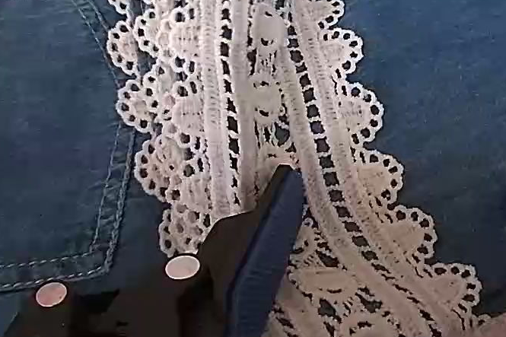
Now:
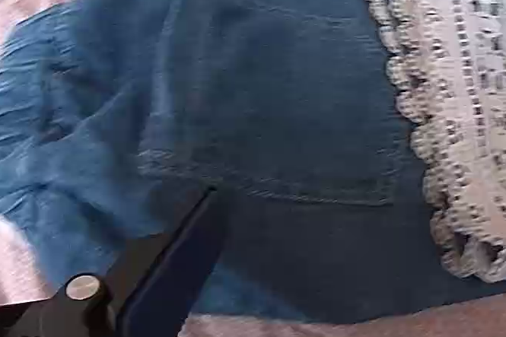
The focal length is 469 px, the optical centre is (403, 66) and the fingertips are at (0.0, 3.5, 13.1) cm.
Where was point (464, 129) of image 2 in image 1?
[209, 151]
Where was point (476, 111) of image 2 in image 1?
[230, 123]
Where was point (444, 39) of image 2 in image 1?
out of view
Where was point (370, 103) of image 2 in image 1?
[79, 108]
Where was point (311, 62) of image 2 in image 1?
[1, 60]
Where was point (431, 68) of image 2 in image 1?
[167, 38]
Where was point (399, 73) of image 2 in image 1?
[123, 48]
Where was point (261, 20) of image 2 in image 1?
out of view
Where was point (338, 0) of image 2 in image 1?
out of view
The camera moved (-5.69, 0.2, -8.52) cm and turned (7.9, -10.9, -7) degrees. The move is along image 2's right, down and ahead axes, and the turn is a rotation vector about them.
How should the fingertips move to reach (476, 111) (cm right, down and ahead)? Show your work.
Match in image 1: (230, 123)
Lens distortion: small
Without the rotation = (230, 123) rotated by (-7.9, 10.9, 7) degrees = (314, 170)
Disparity in x = 314 - 476 = -162 px
Pixels from centre = 314 - 403 = -89 px
Depth = (focal length · move right - pixels from centre · move ahead) / disparity = (469 · (-5.69) - (-89) · (-8.52)) / (-162) = (-2668.61 - 758.28) / (-162) = -3426.89 / (-162) = 21.2 cm
Right of the camera = (x - centre x) · depth / focal length = (476 - 403) · 21.2 / 469 = 3.3 cm
Down from the camera = (y - centre y) · depth / focal length = (111 - 66) · 21.2 / 469 = 2.0 cm
Offset = (right, down, depth) - fingertips = (3.3, 2.0, 21.2) - (0.0, 3.5, 13.1) = (3.3, -1.5, 8.1) cm
Is that point where the fingertips would close? no
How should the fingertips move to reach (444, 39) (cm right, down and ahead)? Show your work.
Match in image 1: out of view, so can't triangulate
Depth ≈ 21.8 cm
Right of the camera = (x - centre x) · depth / focal length = (444 - 403) · 21.8 / 469 = 1.9 cm
Down from the camera = (y - centre y) · depth / focal length = (39 - 66) · 21.8 / 469 = -1.3 cm
Offset = (right, down, depth) - fingertips = (1.9, -1.3, 21.8) - (0.0, 3.5, 13.1) = (1.9, -4.8, 8.7) cm
Is that point where the fingertips would close? no
